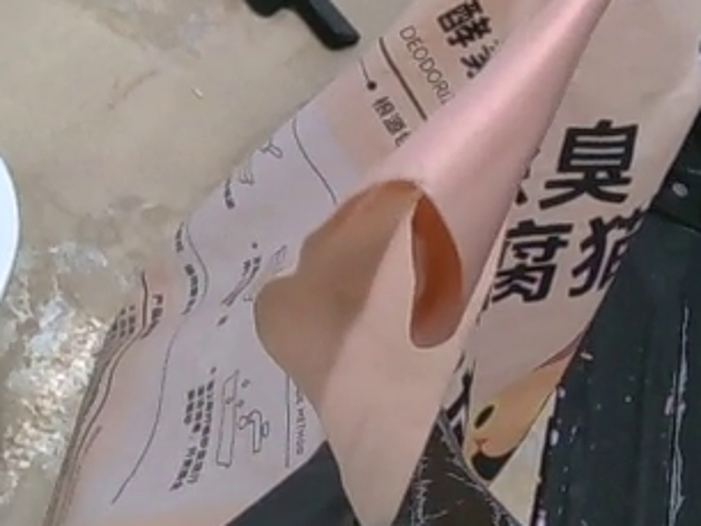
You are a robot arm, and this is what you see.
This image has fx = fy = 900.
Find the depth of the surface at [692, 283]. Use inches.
about 18.4 inches
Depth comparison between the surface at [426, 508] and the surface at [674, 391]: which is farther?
the surface at [674, 391]
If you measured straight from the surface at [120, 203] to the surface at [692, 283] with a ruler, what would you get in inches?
about 11.6 inches
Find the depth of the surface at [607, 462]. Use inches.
about 15.4 inches
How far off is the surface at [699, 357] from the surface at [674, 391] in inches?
about 1.1 inches
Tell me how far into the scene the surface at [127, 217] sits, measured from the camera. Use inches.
about 15.2 inches
